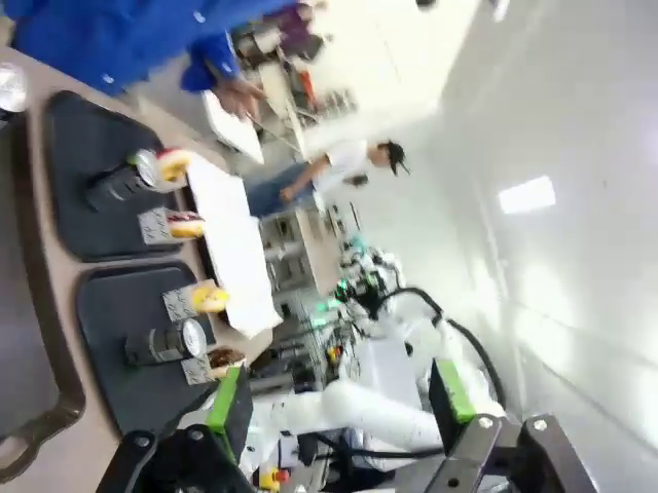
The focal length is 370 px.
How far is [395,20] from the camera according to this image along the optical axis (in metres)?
3.334

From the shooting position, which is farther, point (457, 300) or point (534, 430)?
point (457, 300)

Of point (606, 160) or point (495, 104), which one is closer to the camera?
point (606, 160)

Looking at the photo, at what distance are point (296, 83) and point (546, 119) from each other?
2.590 metres

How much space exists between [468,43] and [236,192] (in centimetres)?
387.5

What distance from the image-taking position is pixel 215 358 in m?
0.598

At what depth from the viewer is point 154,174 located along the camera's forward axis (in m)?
0.462

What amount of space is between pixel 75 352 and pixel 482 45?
4.293 m

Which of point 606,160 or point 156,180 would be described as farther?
point 606,160

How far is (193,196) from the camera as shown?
75.7 centimetres

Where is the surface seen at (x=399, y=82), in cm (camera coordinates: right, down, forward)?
(87.5, -209.4, 424.8)

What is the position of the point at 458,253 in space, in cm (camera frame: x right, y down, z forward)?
(174.6, 2.4, 483.8)

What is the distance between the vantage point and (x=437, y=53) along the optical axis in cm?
387.0

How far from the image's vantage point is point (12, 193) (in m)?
0.315

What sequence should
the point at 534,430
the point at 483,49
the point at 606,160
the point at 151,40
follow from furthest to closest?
the point at 483,49, the point at 606,160, the point at 151,40, the point at 534,430

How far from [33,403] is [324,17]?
3.826 metres

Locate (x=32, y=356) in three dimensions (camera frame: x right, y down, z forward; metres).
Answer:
(-0.317, 0.113, 0.296)

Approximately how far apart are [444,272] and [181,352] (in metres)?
4.737

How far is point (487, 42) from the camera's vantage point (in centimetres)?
326.2

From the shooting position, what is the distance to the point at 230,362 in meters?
0.601

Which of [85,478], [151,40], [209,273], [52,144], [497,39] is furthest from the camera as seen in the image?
[497,39]

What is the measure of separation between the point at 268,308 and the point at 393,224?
13.203ft

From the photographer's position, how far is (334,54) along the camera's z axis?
3.679 m
